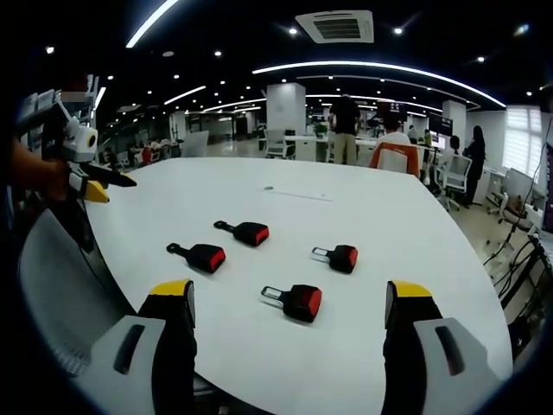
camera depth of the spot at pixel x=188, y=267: 12.6 inches
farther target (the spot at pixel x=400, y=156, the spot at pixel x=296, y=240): The spot at pixel x=400, y=156
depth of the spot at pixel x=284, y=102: 176.3 inches
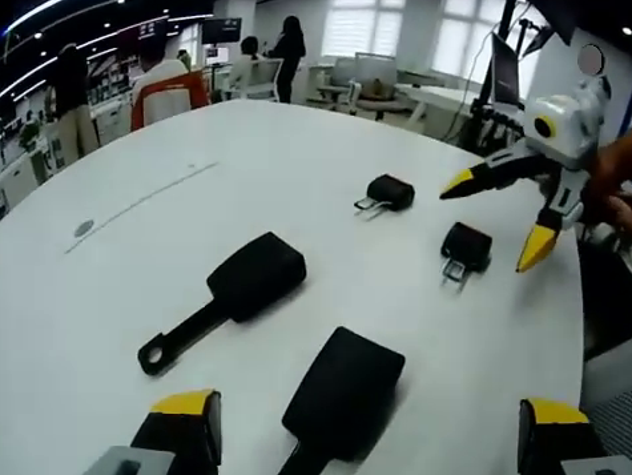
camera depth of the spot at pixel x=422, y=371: 6.9 inches
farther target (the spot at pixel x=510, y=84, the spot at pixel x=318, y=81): The spot at pixel x=318, y=81
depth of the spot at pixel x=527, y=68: 105.4 inches
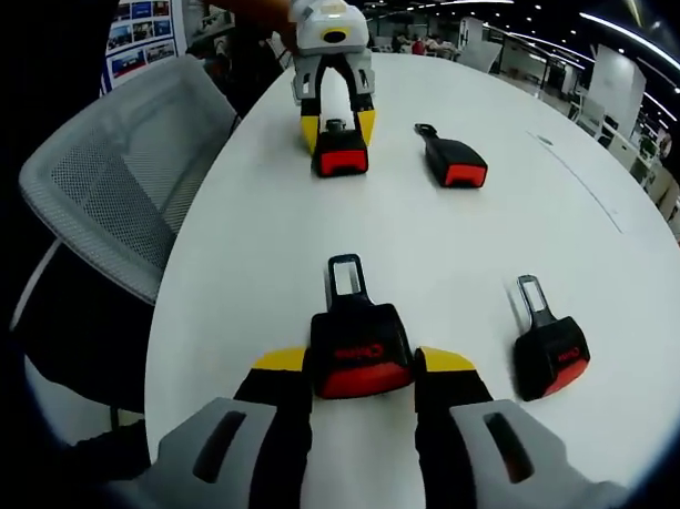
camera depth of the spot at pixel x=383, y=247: 7.2 inches
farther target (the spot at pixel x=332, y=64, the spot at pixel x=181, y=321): The spot at pixel x=332, y=64
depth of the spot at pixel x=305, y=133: 9.6 inches
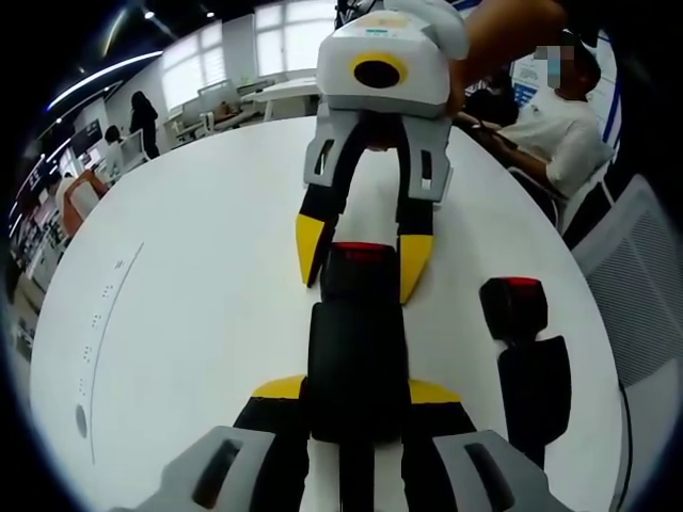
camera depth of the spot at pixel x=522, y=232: 8.5 inches
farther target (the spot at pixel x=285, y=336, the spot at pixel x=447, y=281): The spot at pixel x=447, y=281
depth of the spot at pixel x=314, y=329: 4.7 inches
